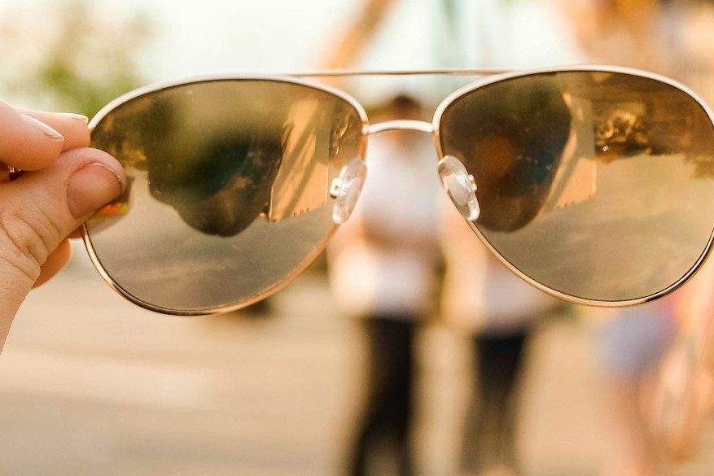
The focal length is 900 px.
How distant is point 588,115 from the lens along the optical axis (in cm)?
107

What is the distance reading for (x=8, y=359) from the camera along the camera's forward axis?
7700 mm

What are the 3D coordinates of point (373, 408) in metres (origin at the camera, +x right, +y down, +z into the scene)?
(0.06, 0.67, 3.52)

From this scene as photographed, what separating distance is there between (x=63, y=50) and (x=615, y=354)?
124 feet

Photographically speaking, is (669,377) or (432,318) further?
(432,318)

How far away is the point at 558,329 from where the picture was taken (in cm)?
932

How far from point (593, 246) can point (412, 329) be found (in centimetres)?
250

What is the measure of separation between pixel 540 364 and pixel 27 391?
410cm

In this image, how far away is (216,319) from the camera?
387 inches

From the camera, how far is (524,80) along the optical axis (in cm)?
108

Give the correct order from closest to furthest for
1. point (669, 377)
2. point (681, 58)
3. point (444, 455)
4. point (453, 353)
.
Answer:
point (669, 377), point (444, 455), point (681, 58), point (453, 353)

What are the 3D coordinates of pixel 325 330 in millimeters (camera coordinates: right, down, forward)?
(-336, 981, 9529)

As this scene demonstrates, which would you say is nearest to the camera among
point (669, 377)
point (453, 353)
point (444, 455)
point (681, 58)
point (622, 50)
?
point (669, 377)

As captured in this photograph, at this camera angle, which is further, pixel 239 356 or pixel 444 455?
pixel 239 356

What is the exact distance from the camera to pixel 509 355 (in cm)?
400

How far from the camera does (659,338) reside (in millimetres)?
3402

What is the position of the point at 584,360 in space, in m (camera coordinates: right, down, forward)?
(1.96, 1.06, 7.80)

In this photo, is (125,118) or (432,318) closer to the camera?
(125,118)

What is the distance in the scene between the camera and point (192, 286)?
3.21 ft

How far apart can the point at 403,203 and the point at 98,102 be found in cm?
2902

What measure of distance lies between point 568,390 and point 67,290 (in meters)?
9.19

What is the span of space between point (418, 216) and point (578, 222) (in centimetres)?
254

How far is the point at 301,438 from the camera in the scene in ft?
17.4
